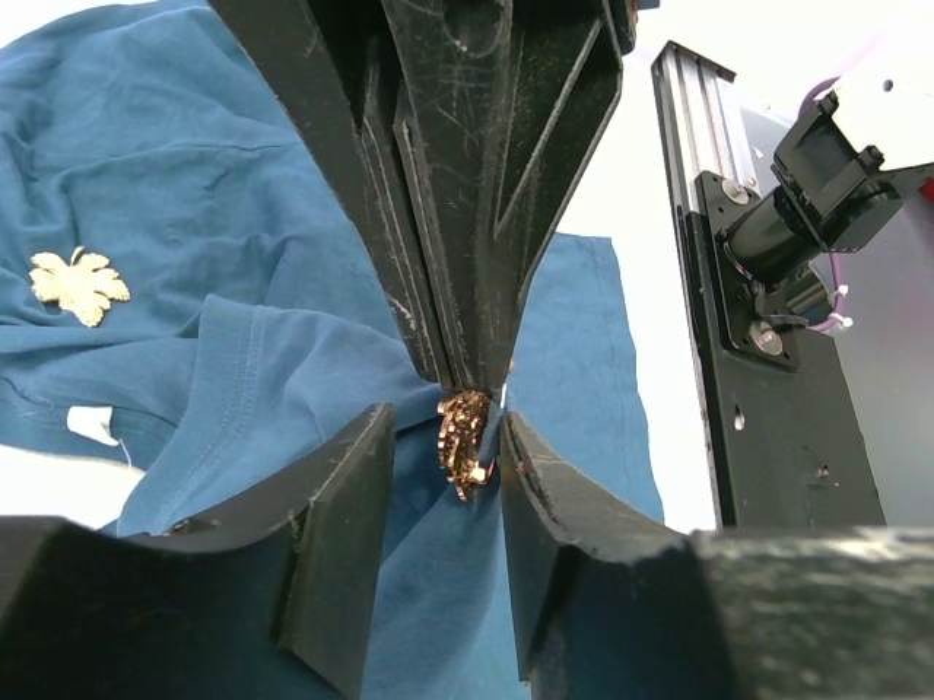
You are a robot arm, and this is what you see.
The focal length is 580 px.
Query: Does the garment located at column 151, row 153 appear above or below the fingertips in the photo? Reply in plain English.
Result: In the photo, the garment located at column 151, row 153 is above the fingertips.
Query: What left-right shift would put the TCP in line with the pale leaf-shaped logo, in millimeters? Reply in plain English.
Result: That's 175 millimeters to the left.
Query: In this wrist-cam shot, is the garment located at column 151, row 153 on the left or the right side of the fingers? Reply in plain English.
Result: Confirmed: left.
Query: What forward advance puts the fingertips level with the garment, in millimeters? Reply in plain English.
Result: 196 millimeters along the approach axis.
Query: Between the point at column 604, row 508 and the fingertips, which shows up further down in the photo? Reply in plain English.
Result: The point at column 604, row 508 is further down in the photo.
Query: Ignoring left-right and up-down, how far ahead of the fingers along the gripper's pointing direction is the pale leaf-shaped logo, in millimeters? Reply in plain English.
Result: Still 110 millimeters.
